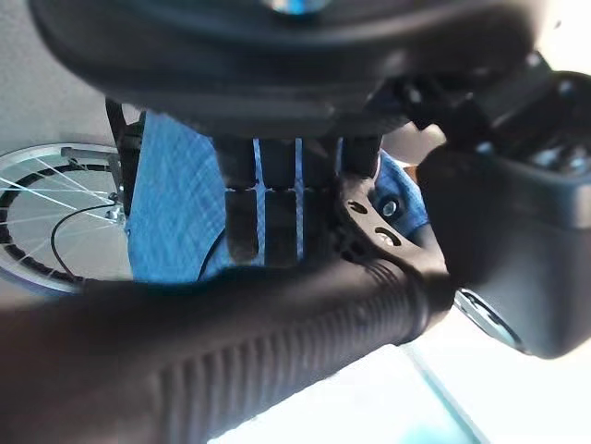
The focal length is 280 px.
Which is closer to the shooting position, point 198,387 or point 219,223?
point 198,387

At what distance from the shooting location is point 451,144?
6.4cm

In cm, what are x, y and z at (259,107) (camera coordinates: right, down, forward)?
(-1.1, -2.7, 6.1)

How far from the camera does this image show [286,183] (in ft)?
0.387

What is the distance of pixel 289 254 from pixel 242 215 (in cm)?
2.8

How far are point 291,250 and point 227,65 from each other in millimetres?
83

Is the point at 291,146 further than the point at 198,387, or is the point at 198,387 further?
the point at 291,146

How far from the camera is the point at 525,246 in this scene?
0.063 m

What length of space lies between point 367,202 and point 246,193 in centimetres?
5.3

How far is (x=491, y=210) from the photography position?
0.064 m

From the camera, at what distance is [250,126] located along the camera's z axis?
0.070 metres

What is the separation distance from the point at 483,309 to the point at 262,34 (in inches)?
3.62

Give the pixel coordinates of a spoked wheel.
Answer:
(56, 213)

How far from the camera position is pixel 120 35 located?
0.144 ft

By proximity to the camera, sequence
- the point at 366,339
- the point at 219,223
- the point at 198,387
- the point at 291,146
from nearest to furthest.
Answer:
the point at 198,387
the point at 366,339
the point at 291,146
the point at 219,223

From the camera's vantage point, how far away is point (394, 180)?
13.4 centimetres

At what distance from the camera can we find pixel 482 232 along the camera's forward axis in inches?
2.74

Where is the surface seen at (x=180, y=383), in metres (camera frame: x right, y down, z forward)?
(-0.019, 0.022, 0.041)
